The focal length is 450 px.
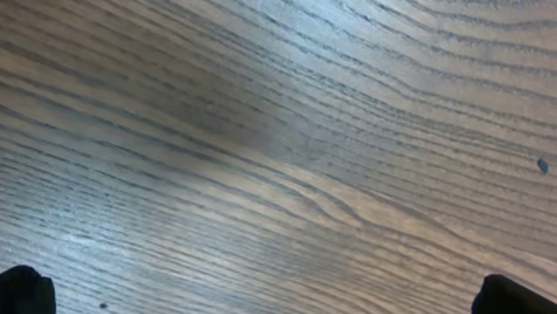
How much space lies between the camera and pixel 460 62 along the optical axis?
19.3 cm

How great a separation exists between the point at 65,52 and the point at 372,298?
0.185 meters

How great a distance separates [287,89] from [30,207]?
0.116 meters

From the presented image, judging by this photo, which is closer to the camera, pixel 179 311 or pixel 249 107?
pixel 249 107

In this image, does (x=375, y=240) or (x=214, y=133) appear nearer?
(x=214, y=133)

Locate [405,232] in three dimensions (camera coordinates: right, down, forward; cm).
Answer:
(6.2, 3.7, 22.3)

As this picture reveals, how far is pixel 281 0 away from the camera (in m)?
0.167

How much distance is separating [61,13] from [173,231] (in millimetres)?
100

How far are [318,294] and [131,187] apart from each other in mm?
107

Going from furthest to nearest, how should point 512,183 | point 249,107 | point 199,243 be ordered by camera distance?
point 512,183, point 199,243, point 249,107

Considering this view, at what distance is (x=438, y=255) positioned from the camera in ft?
0.763

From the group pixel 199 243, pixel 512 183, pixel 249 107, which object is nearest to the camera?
pixel 249 107

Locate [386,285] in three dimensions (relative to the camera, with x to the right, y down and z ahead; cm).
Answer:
(5.5, 6.6, 23.3)

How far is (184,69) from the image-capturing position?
17.0 cm

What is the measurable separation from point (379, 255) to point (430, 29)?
0.110m

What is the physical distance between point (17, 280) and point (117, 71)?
9.8cm

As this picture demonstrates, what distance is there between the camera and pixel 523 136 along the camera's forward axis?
0.703ft

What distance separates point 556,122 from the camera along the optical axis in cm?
21.5

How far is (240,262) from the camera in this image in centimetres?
21.0

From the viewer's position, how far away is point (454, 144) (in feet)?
0.683

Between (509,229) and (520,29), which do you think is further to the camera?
(509,229)

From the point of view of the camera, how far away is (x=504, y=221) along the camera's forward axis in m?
0.232

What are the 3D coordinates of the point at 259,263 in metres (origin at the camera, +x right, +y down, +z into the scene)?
(-0.009, 0.050, 0.212)
